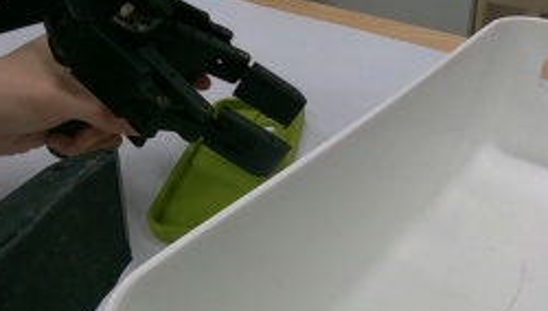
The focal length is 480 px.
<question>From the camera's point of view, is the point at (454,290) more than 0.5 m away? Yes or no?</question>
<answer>no</answer>
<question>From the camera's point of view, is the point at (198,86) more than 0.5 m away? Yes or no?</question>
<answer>no</answer>
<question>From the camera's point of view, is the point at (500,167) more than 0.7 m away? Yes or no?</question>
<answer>no</answer>
